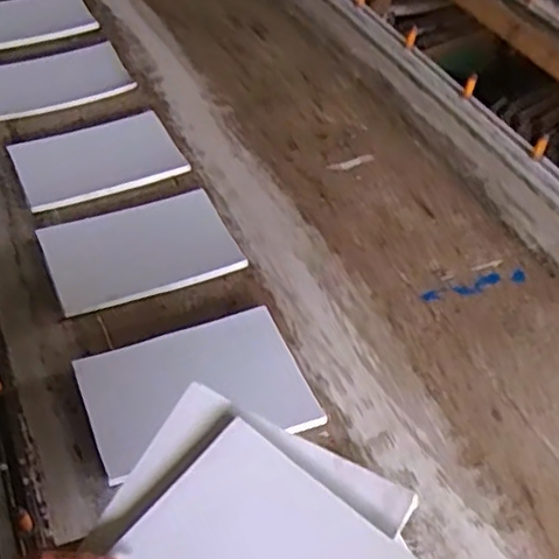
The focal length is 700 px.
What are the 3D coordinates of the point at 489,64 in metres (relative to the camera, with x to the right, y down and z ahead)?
(0.594, -0.616, 2.127)

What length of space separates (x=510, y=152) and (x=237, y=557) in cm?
86.1

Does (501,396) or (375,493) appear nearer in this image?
(375,493)

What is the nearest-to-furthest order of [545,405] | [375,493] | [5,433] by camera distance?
[375,493] < [5,433] < [545,405]

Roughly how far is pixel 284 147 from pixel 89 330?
0.482 meters

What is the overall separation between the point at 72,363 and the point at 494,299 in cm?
56.8

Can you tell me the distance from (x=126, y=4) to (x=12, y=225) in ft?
2.239

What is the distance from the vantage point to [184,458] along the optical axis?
597mm

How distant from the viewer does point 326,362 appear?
2.905 feet

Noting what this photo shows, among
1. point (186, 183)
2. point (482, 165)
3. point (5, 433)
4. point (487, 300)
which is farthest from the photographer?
point (482, 165)

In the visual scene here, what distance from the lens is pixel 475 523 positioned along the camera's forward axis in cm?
76.8

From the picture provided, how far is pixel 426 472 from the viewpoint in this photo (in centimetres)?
80.4

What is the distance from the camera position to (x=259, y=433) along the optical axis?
606mm

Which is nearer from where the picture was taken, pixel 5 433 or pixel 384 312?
pixel 5 433

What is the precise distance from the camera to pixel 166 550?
21.81 inches

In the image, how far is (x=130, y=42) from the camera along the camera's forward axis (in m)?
1.330

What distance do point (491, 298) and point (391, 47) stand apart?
1.890 ft

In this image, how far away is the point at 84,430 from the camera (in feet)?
2.573

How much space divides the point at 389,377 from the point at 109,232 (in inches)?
17.75

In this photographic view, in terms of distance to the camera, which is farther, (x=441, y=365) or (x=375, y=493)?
(x=441, y=365)

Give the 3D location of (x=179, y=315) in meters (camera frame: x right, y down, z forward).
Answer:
(-0.134, 0.048, 0.917)

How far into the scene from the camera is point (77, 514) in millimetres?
730

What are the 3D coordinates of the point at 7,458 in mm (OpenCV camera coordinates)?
(-292, 192, 714)
